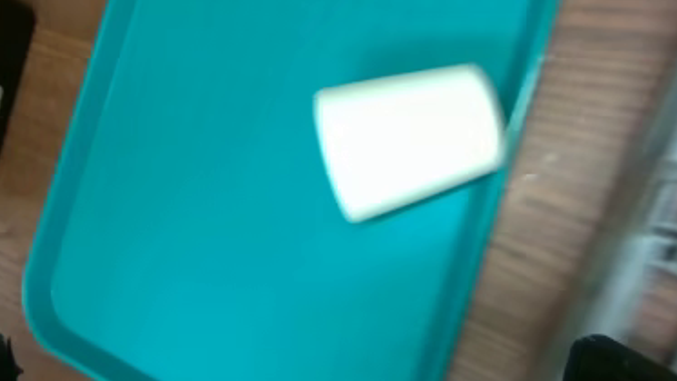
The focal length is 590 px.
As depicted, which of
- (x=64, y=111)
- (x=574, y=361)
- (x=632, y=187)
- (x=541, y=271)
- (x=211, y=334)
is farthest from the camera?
(x=64, y=111)

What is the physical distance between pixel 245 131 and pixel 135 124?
0.092m

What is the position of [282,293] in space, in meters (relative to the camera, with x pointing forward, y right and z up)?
(0.373, -0.036, -0.064)

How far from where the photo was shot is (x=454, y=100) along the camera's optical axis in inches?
11.40

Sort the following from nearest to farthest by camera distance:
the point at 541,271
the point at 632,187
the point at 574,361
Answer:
the point at 574,361
the point at 632,187
the point at 541,271

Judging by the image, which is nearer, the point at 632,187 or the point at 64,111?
the point at 632,187

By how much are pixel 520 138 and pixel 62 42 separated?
1.159 ft

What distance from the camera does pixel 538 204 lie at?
0.331 m

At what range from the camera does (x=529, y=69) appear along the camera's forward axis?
0.318 meters

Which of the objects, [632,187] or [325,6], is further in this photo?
[325,6]

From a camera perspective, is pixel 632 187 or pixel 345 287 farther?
pixel 345 287

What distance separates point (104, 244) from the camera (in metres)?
0.420

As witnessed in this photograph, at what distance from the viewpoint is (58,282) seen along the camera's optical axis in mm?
432

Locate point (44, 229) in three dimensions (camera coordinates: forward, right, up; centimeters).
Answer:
(42.5, -22.0, -3.0)

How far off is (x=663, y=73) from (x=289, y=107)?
21.0 cm

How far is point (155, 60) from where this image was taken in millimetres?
415

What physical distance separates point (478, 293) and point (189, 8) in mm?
272

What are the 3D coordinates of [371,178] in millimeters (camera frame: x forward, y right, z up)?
(289, 15, 6)

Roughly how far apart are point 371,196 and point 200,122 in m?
0.162

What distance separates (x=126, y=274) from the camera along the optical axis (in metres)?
0.412

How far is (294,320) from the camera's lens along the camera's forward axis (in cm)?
36.9

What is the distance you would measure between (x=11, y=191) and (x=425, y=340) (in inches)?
13.54

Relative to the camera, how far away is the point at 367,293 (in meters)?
0.355
